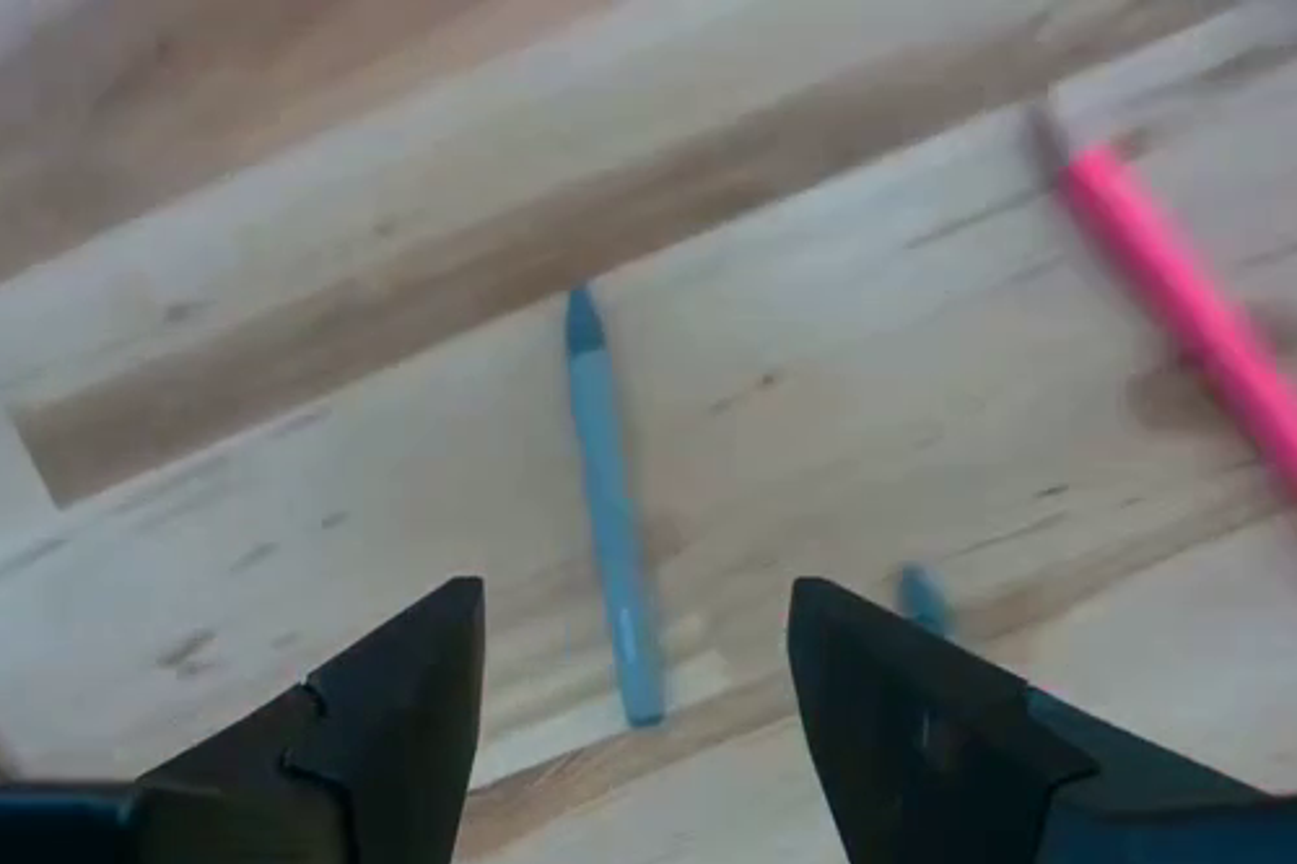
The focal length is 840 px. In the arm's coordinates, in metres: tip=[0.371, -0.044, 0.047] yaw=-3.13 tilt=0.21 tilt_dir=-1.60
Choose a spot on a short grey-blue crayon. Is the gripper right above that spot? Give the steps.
Short grey-blue crayon: pixel (610, 520)
Spot straight below the gripper: (626, 528)
Offset right in the picture ≈ -0.003 m
Offset up in the picture ≈ 0.001 m
Picture right, in the arm's axes = (cos(yaw), sin(yaw)) = (cos(-3.13), sin(-3.13)) = (-1.000, -0.012)
Picture up, in the arm's axes = (-sin(yaw), cos(yaw)) = (0.012, -1.000)
Move = offset right · picture right + offset up · picture up = -0.003 · (-1.000, -0.012) + 0.001 · (0.012, -1.000) = (0.003, -0.001) m
New position = tip + move = (0.371, -0.044) + (0.003, -0.001) = (0.374, -0.045) m
Length of the move = √(0.003² + (-0.001)²) = 0.003 m
Lined up (within 0.02 m)? 0.003 < 0.02, so yes
